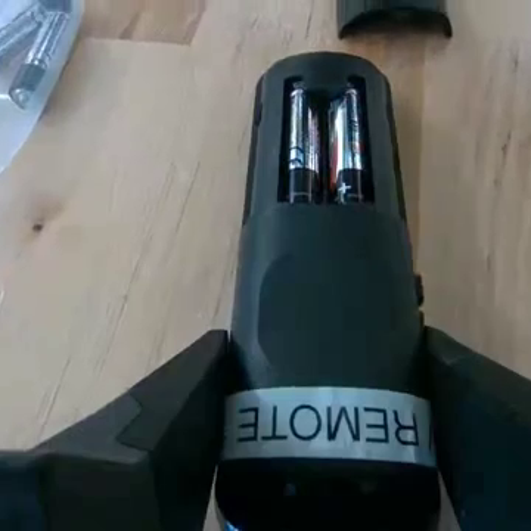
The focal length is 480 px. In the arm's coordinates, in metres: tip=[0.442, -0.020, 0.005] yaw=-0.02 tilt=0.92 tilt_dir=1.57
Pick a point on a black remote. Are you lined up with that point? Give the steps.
Black remote: at (325, 266)
Where the gripper would land, going straight down: (319, 352)
Gap right in the picture ≈ 0.001 m
Gap up in the picture ≈ 0.010 m
Picture right, in the arm's axes = (cos(yaw), sin(yaw)) = (cos(-0.02), sin(-0.02)) = (1.000, -0.020)
Picture up, in the arm's axes = (-sin(yaw), cos(yaw)) = (0.020, 1.000)
Move = gap right · picture right + gap up · picture up = 0.001 · (1.000, -0.020) + 0.010 · (0.020, 1.000) = (0.001, 0.010) m
New position = tip + move = (0.442, -0.020) + (0.001, 0.010) = (0.443, -0.010) m
Distance to move = √(0.001² + 0.010²) = 0.010 m
Lined up (within 0.02 m)? 0.010 < 0.02, so yes
